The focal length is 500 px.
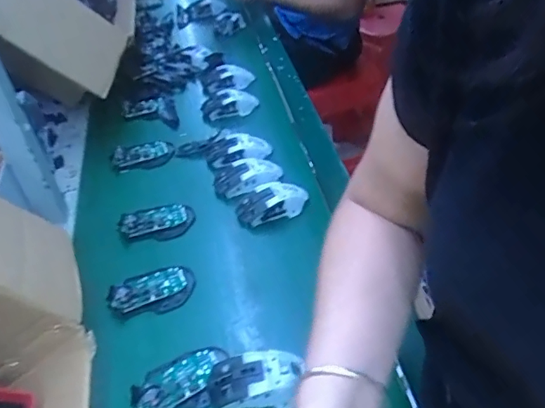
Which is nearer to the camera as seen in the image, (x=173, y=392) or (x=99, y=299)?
(x=173, y=392)

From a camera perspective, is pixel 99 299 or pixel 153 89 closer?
pixel 99 299

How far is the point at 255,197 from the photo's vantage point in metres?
0.782

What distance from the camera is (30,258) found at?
693 millimetres

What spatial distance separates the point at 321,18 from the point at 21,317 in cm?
111.6

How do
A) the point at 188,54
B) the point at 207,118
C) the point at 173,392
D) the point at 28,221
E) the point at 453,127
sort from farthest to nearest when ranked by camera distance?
1. the point at 188,54
2. the point at 207,118
3. the point at 28,221
4. the point at 173,392
5. the point at 453,127

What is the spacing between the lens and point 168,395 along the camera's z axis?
0.569m

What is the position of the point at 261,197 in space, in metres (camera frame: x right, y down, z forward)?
(-0.017, -0.009, 0.775)

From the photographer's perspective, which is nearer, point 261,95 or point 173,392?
point 173,392

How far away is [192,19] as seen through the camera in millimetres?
1380

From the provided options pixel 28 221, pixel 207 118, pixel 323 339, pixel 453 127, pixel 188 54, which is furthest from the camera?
pixel 188 54

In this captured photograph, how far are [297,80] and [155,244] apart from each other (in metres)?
0.513

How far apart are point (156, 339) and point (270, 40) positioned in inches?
33.72

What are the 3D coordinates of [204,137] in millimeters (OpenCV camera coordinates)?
(-129, -127, 954)

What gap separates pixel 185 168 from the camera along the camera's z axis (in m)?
0.890

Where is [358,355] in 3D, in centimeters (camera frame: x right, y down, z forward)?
(6.0, 10.6, 35.4)

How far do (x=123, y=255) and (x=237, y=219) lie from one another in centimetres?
17.8

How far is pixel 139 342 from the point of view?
2.059 ft

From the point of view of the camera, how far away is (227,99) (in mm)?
1011

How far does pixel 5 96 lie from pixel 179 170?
0.299 m

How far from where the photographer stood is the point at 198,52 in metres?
1.161

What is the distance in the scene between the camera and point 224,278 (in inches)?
27.81

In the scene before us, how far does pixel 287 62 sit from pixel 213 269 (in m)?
0.602
